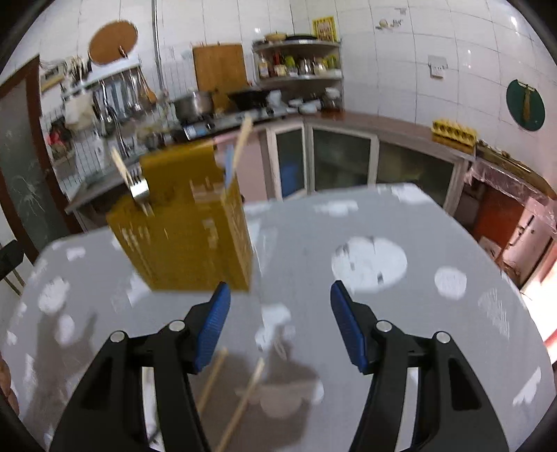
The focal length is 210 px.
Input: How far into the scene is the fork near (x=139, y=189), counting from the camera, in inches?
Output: Somewhere near 9.3 inches.
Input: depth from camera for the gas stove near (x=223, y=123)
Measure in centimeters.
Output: 107.1 centimeters.
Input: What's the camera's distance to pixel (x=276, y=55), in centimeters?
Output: Depth: 135.4 centimeters.
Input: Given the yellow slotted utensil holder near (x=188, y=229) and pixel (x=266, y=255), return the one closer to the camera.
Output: It looks like the yellow slotted utensil holder near (x=188, y=229) is nearer.
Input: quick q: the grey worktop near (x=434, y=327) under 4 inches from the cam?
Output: No
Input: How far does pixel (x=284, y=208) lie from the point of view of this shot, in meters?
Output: 0.390 meters or so.
